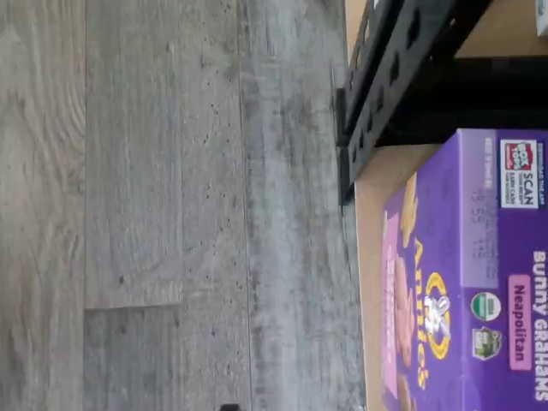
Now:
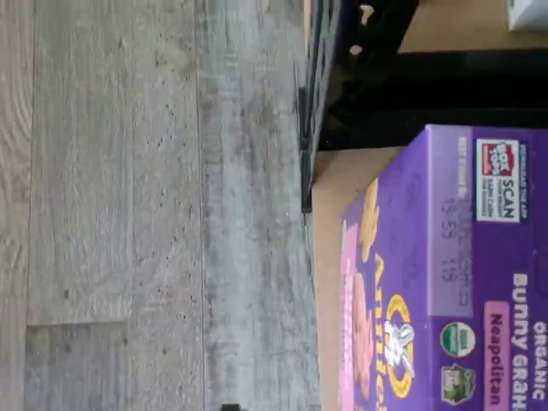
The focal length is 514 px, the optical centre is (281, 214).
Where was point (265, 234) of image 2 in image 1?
[304, 224]
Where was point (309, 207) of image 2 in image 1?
[349, 199]
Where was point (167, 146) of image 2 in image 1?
[212, 143]
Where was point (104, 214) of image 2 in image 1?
[155, 206]
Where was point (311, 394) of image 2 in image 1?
[350, 372]
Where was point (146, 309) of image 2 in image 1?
[196, 294]
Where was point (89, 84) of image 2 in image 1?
[139, 84]
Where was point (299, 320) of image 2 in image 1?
[337, 304]
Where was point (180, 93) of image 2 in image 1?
[224, 93]
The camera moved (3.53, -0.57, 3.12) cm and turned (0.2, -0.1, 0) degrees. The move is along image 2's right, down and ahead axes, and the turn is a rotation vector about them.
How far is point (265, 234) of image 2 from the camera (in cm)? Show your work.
Match in image 1: (304, 224)
Lens distortion: small
Corrected for the turn = (304, 224) rotated by (-0.2, 0.1, 0) degrees = (305, 226)
Disparity in x = 305 - 265 = 40 px
Pixels from centre = 305 - 281 = 24 px
Depth = (focal length * move right - pixels from centre * move ahead) / disparity = (514 * 3.53 - 24 * 3.12) / 40 = (1814.42 - 74.88) / 40 = 1739.54 / 40 = 43.5 cm
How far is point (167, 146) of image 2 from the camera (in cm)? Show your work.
Match in image 1: (212, 143)
Lens distortion: small
Corrected for the turn = (212, 143) rotated by (-0.2, 0.1, 0) degrees = (213, 145)
Disparity in x = 213 - 167 = 46 px
Pixels from centre = 213 - 281 = -68 px
Depth = (focal length * move right - pixels from centre * move ahead) / disparity = (514 * 3.53 - (-68) * 3.12) / 46 = (1814.42 - (-212.16)) / 46 = 2026.58 / 46 = 44.1 cm
